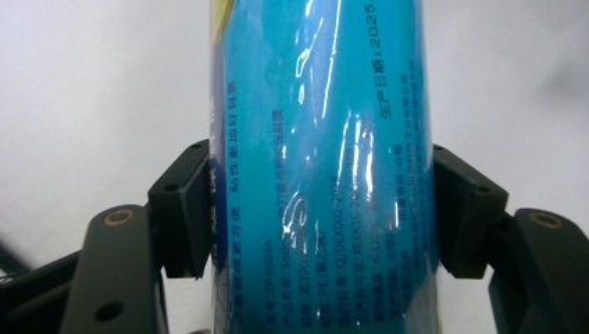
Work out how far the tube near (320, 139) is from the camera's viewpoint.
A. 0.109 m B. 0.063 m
B.
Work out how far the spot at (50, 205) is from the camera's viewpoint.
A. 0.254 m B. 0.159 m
B.
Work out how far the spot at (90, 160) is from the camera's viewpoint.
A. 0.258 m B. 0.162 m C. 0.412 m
B.
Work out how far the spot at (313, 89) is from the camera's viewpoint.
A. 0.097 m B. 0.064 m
B.
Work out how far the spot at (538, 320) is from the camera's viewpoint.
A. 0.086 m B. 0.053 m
B.
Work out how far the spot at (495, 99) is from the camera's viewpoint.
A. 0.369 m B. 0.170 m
B.
